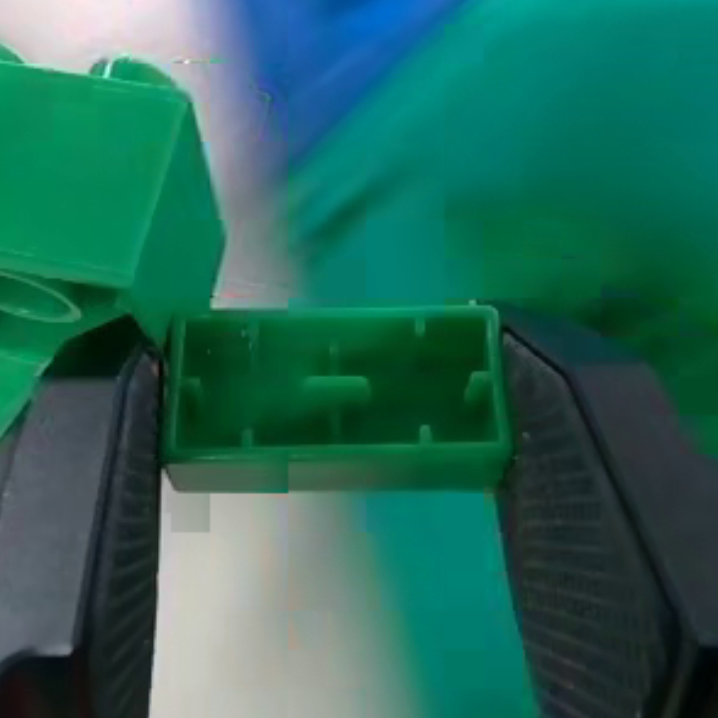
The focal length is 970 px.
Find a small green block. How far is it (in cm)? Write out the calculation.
Pixel: (372, 399)
Endpoints: (169, 401), (503, 397)
Apparent span = sqrt((503 - 169)^2 + (401 - 397)^2) = 334 px
Actual span ≈ 3.1 cm
Depth = focal length * actual span / apparent span = 970 * 3.1 / 334 = 9.0 cm
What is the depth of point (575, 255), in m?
0.182
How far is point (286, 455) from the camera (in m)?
0.086
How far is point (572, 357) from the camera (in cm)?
7.9
